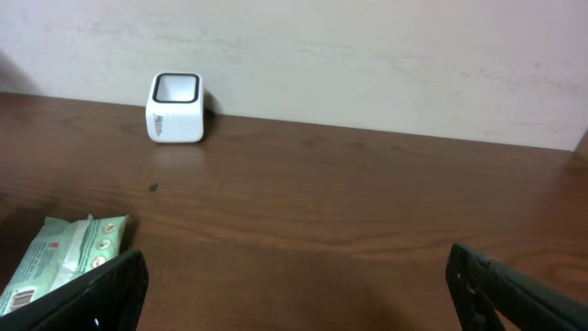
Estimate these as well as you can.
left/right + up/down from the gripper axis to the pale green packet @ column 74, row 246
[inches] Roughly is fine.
Left 8 inches, then down 4 inches.
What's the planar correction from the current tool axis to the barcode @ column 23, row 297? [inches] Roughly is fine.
Left 8 inches, then down 5 inches.
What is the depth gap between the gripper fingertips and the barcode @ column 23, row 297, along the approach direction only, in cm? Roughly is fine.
9 centimeters.
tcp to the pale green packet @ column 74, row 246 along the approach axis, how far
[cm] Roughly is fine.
14 centimeters.
